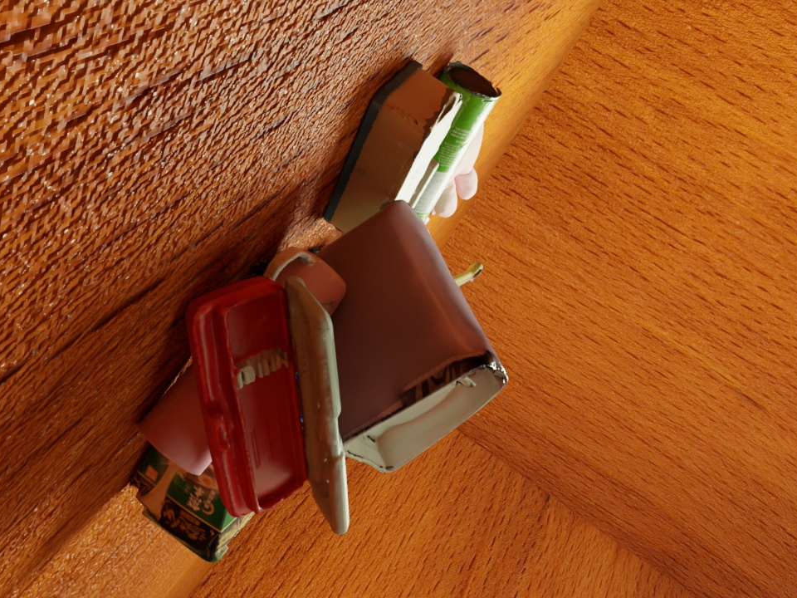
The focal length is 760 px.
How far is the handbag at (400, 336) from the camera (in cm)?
66.8
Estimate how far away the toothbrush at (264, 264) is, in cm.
71.5
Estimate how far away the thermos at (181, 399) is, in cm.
62.1
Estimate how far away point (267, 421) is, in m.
0.517
